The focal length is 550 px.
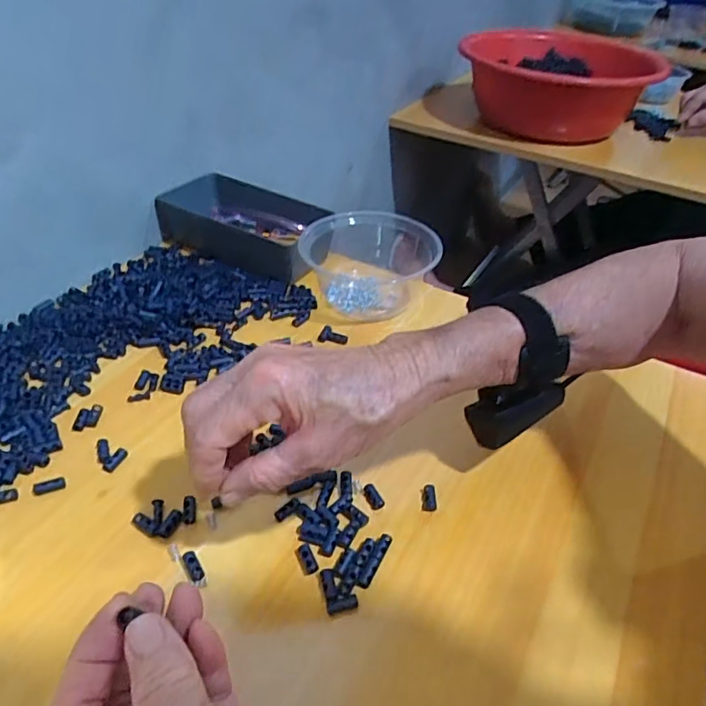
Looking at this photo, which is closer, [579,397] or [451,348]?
[451,348]

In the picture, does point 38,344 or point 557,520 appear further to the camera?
point 38,344

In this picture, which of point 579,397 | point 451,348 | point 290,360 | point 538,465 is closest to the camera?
point 290,360

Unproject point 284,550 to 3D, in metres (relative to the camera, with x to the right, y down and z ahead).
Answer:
(-0.044, 0.128, 0.350)

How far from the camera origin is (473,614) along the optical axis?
0.315 meters

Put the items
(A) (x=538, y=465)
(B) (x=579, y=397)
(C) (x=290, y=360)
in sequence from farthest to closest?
1. (B) (x=579, y=397)
2. (A) (x=538, y=465)
3. (C) (x=290, y=360)

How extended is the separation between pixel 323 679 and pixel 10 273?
0.437m

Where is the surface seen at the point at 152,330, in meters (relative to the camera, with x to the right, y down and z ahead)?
(-0.180, -0.020, 0.505)

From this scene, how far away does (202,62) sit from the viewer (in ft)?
2.385

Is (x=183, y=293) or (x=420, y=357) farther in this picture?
(x=183, y=293)

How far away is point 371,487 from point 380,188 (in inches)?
32.22

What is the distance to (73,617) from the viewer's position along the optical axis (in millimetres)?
309

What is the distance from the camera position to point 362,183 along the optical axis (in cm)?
105.0

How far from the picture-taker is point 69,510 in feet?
1.206

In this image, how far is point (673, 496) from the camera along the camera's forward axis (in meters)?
0.393

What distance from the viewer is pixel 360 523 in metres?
0.359

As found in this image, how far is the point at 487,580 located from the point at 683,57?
1.715 metres

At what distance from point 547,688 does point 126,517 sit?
277mm

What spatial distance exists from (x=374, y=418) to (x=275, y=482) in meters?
0.063

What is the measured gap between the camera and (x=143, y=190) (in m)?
0.603

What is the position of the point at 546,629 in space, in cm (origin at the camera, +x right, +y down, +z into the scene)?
(11.4, 16.3, 30.7)

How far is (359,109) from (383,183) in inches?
5.44

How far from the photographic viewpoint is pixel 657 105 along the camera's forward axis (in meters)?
1.059
